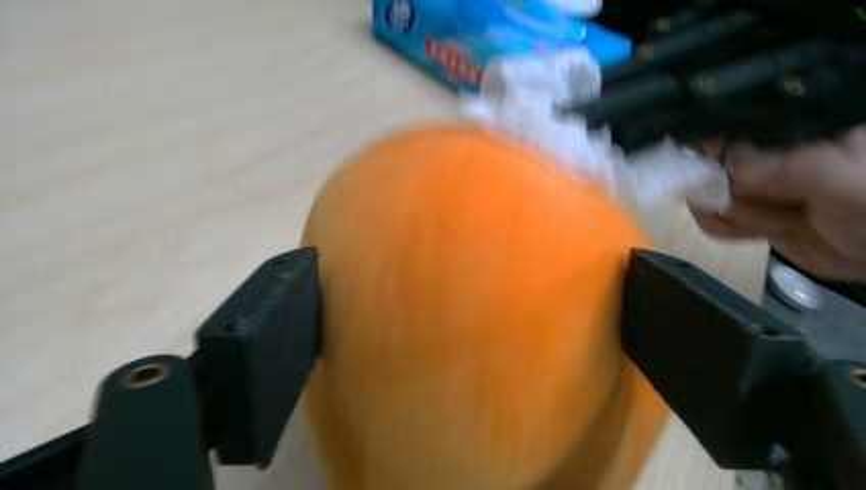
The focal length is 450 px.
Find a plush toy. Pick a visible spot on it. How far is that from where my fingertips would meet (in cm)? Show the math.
Where the fingertips would meet: pixel (470, 274), depth ~ 11.4 cm
Plush toy: pixel (478, 393), depth ~ 8.5 cm
Ahead = object depth - fingertip depth = 8.5 - 11.4 = -2.9 cm
Right of the fingertips ~ -0.1 cm
Down from the fingertips ~ 2.1 cm
Distance = sqrt(ahead**2 + right**2 + down**2) = sqrt((-2.9)**2 + (-0.1)**2 + 2.1**2) = 3.6 cm
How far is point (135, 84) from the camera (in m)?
0.266
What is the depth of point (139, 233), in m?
0.200
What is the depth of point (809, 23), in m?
0.146
